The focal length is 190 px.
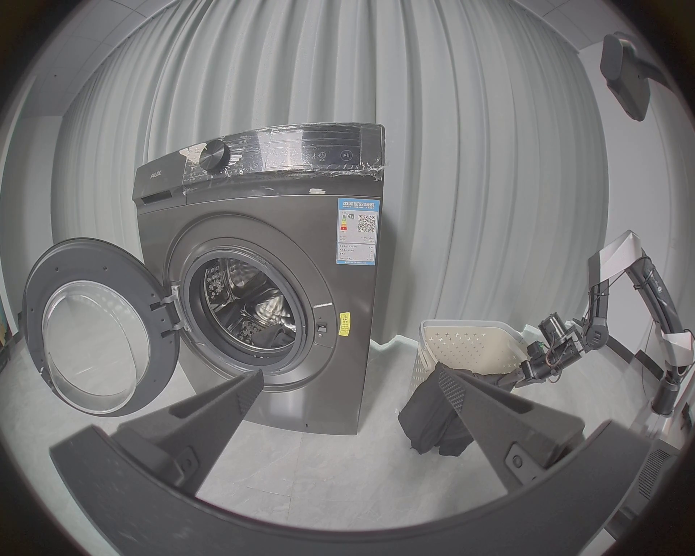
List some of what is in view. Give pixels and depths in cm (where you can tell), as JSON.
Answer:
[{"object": "washing machine", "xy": [282, 405], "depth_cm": 46.5}, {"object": "control panel", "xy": [305, 153], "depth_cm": 25.9}, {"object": "blue-and-white label", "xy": [358, 232], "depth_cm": 30.3}, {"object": "short pale logo", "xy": [155, 174]}, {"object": "yellow sticker", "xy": [345, 322], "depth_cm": 36.1}]

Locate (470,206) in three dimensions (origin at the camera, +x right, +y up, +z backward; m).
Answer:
(0.604, 0.345, -0.787)

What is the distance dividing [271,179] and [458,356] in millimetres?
834

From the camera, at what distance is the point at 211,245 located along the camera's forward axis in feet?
1.079

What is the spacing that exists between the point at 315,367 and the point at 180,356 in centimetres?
44.7

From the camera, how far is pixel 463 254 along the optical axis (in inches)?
33.91

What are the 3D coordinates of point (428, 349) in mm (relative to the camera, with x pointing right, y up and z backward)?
(226, -203, -478)

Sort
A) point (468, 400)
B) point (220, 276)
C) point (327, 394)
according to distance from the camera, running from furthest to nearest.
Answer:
point (220, 276), point (327, 394), point (468, 400)

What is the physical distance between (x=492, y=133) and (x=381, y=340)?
4.191 feet

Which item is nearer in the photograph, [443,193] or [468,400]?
[468,400]

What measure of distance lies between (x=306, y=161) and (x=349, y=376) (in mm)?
446

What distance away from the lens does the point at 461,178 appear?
0.769m

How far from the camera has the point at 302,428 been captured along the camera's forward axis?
0.507m

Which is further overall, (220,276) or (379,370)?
(379,370)

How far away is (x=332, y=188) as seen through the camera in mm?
279

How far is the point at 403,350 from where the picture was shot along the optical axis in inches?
38.18

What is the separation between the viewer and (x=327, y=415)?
1.545 ft

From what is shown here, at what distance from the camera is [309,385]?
0.428 m
